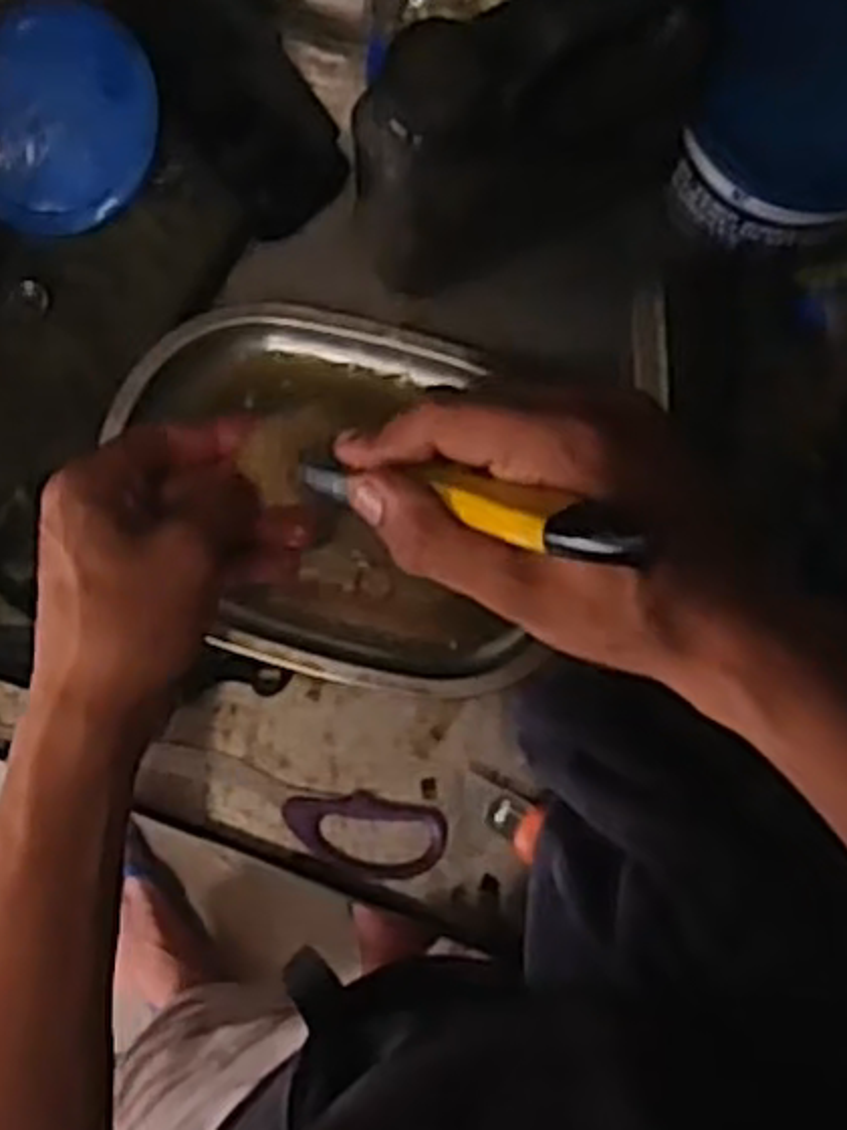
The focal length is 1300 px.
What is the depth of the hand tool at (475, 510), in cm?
42.3
